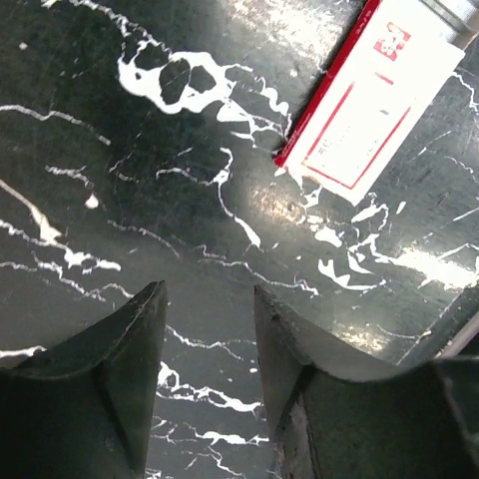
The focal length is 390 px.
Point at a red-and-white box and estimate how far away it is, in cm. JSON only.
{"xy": [399, 54], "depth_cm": 13.9}
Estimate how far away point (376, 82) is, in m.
0.144
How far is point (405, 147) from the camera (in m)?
0.168
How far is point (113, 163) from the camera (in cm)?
16.3
